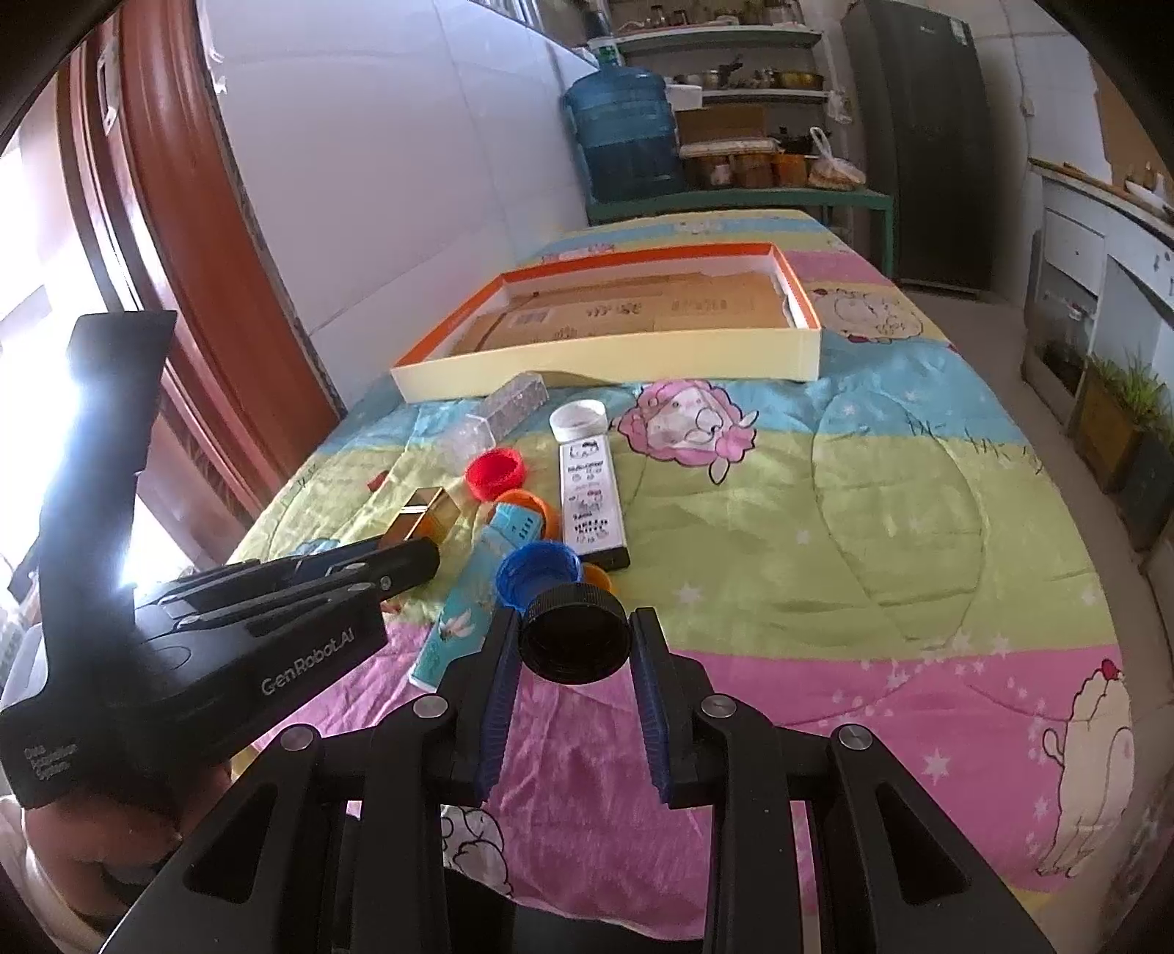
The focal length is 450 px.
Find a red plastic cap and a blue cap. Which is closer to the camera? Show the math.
Red plastic cap: pixel (499, 468), depth ≈ 23.9 cm
Blue cap: pixel (544, 564), depth ≈ 16.1 cm
Compare the depths: 16.1 < 23.9
Closer to the camera: blue cap
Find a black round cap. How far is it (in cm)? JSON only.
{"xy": [572, 637], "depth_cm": 11.6}
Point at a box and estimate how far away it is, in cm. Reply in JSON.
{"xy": [585, 306], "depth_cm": 37.7}
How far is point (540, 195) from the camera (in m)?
0.753
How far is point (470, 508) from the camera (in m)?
0.225
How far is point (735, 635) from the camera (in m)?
0.143
